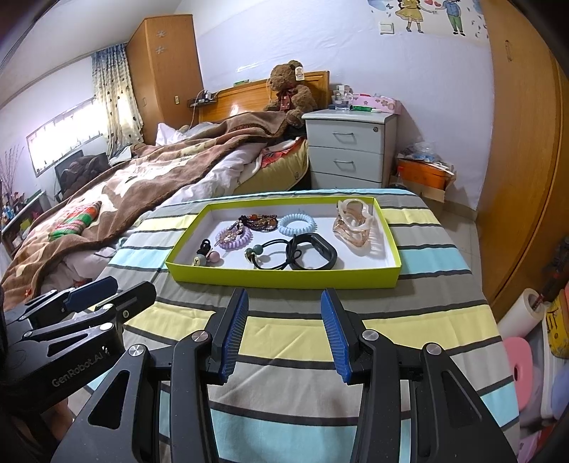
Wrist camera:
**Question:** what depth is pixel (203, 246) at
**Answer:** About 28.6 centimeters.

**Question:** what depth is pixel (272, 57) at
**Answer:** About 126.4 centimeters.

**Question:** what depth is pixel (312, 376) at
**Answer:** About 15.8 centimeters.

